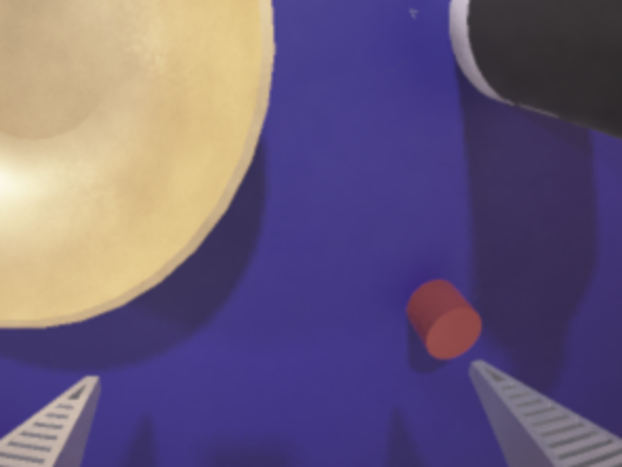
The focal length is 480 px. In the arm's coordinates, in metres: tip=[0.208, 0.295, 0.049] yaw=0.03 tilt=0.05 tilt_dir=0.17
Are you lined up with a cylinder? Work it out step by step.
Cylinder: pixel (444, 318)
Spot straight below the gripper: (266, 263)
Offset right in the picture: about 0.071 m
Offset up in the picture: about -0.019 m
Picture right, in the arm's axes = (cos(yaw), sin(yaw)) = (cos(0.03), sin(0.03)) = (1.000, 0.030)
Picture up, in the arm's axes = (-sin(yaw), cos(yaw)) = (-0.030, 1.000)
Move = offset right * picture right + offset up * picture up = 0.071 * (1.000, 0.030) + (-0.019) * (-0.030, 1.000) = (0.072, -0.017) m
Goal = tip + move = (0.208, 0.295) + (0.072, -0.017) = (0.280, 0.278) m
Length of the move = sqrt(0.072^2 + (-0.017)^2) = 0.074 m
Lined up (within 0.02 m)? 0.074 >= 0.02, so no
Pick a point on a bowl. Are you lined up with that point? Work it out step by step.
Bowl: pixel (26, 49)
Spot straight below the gripper: (266, 263)
Offset right in the picture: about -0.088 m
Offset up in the picture: about 0.092 m
Picture right, in the arm's axes = (cos(yaw), sin(yaw)) = (cos(0.03), sin(0.03)) = (1.000, 0.030)
Picture up, in the arm's axes = (-sin(yaw), cos(yaw)) = (-0.030, 1.000)
Move = offset right * picture right + offset up * picture up = -0.088 * (1.000, 0.030) + 0.092 * (-0.030, 1.000) = (-0.091, 0.089) m
Goal = tip + move = (0.208, 0.295) + (-0.091, 0.089) = (0.117, 0.384) m
Length of the move = sqrt((-0.091)^2 + 0.089^2) = 0.127 m
Lined up (within 0.02 m)? 0.127 >= 0.02, so no
